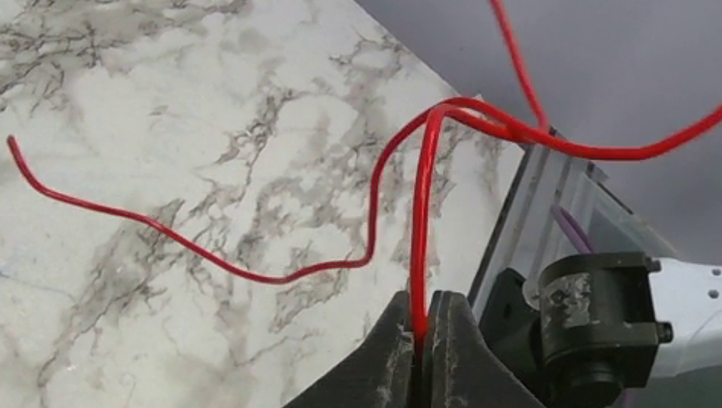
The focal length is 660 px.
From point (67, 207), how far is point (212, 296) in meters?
0.093

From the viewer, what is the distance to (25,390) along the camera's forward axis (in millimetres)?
340

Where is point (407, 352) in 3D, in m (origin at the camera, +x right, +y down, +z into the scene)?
(0.008, 0.024, 0.106)

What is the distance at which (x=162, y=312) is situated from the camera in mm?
392

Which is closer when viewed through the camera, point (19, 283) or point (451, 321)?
point (451, 321)

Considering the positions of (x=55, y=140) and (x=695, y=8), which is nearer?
(x=55, y=140)

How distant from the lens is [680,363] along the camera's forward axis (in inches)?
14.31

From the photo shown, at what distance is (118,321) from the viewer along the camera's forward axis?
37.8cm

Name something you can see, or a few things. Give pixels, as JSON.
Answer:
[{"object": "cable", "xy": [421, 216]}]

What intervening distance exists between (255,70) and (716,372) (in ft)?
1.779

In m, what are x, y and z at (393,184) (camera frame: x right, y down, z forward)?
(0.028, -0.015, 0.539)

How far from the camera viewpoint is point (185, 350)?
1.270 ft

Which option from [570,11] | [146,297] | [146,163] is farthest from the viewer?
[570,11]

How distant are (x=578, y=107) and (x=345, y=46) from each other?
25.0 cm

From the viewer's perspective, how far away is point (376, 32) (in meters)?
0.630

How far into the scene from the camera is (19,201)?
38.6cm

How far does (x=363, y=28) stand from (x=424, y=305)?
525mm

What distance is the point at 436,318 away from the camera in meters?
0.120
